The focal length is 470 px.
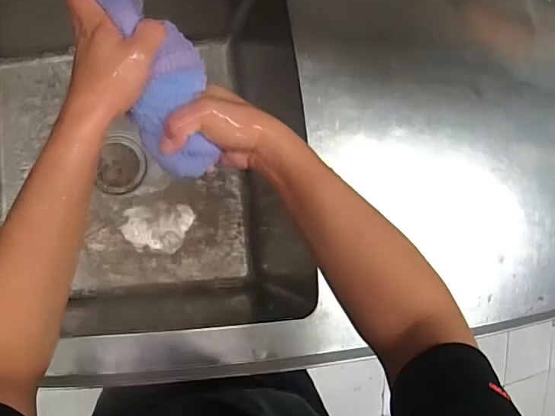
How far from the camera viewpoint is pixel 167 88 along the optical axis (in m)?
0.366

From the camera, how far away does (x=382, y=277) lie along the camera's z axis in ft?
1.266

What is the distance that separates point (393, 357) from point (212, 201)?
595mm

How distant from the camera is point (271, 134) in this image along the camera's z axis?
41.4 centimetres

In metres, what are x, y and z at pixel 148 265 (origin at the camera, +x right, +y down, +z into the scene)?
(-0.246, 0.109, 0.870)

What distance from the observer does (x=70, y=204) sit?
13.20 inches

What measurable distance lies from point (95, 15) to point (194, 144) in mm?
139

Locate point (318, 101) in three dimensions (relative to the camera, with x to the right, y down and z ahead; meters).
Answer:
(0.058, -0.138, 0.608)

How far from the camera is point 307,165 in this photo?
1.364 feet

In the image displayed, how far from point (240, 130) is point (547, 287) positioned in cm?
63.6

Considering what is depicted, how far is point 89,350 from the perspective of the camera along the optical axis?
2.175 ft

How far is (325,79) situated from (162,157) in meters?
0.302

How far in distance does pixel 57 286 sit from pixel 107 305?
0.556 meters

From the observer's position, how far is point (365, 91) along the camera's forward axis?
63.3 centimetres

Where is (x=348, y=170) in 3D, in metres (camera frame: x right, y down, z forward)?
(0.095, -0.050, 0.616)

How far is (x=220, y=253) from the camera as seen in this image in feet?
2.966

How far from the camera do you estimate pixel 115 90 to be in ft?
1.116
